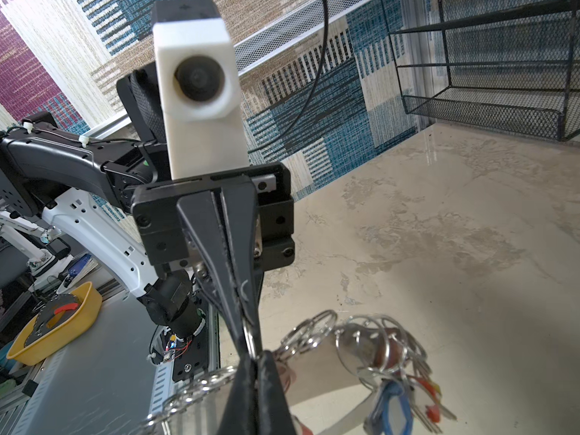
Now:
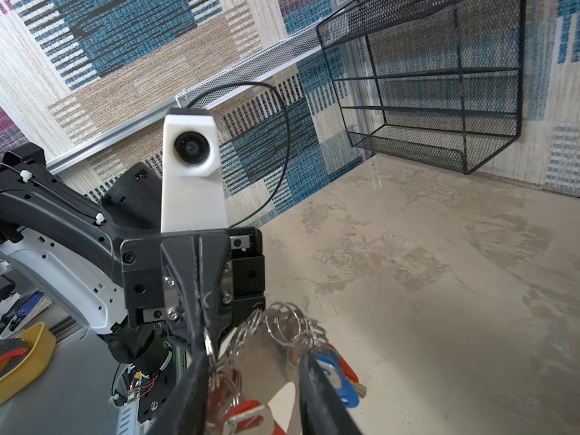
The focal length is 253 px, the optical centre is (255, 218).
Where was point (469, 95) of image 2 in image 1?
[575, 40]
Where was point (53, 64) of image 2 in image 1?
[94, 28]
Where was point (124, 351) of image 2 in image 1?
[161, 312]
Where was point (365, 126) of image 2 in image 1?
[424, 90]
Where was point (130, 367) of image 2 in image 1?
[167, 329]
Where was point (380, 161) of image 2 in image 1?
[439, 131]
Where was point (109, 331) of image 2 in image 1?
[143, 291]
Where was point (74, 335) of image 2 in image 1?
[117, 295]
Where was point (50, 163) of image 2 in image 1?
[92, 130]
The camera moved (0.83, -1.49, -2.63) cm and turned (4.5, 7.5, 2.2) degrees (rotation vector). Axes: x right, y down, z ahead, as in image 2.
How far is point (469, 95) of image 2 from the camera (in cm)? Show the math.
In image 1: (575, 40)
Lens distortion: small, but non-square pixels can throw off triangulation
Depth by eye ≈ 49.5 cm
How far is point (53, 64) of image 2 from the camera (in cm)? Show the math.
In image 1: (94, 28)
Lens distortion: small, but non-square pixels can throw off triangulation
Depth by eye ≈ 55.1 cm
